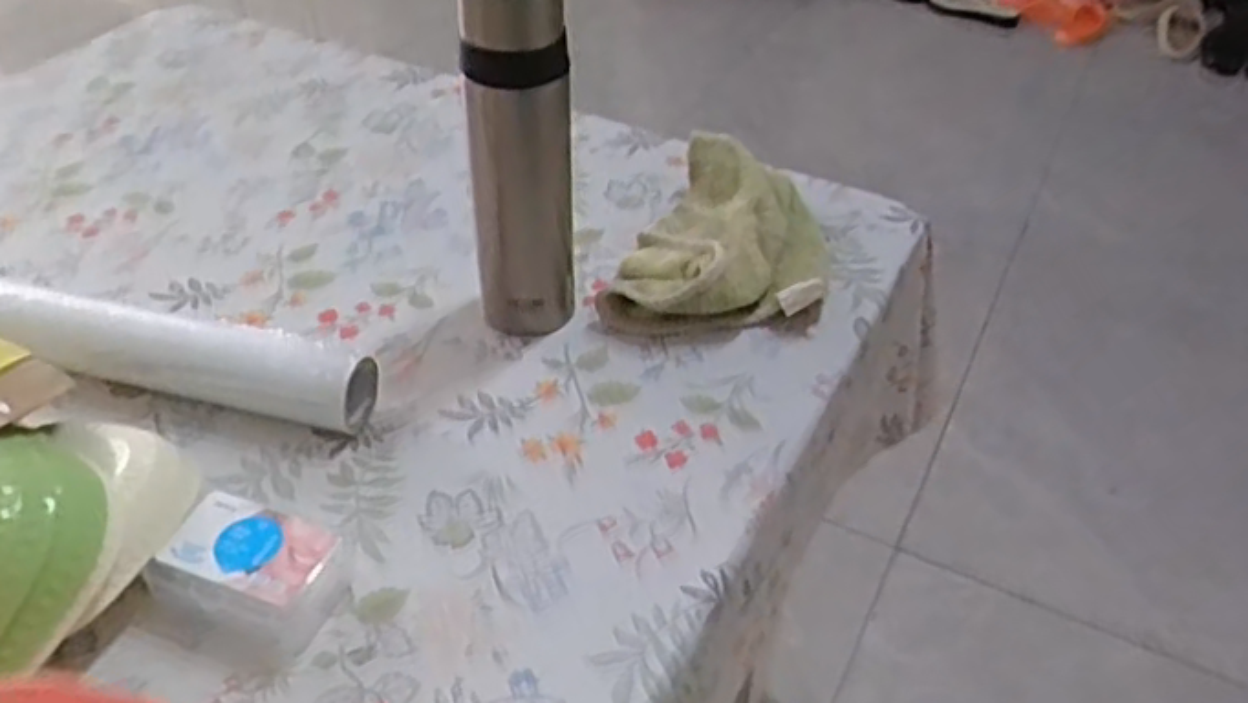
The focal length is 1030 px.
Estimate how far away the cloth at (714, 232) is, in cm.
74.5
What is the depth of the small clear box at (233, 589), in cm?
51.9
